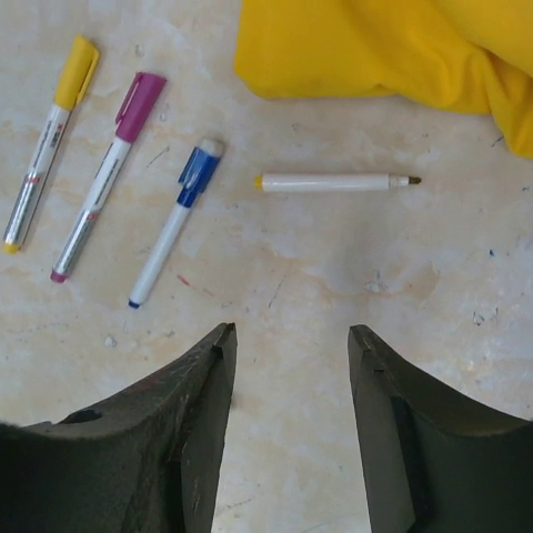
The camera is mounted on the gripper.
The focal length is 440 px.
- Determine if the yellow T-shirt at (449, 57) is positioned left of the end effector. (Y/N)
- N
- What's the approach-axis offset to the yellow T-shirt at (449, 57) from the fingertips?
- 4.2in
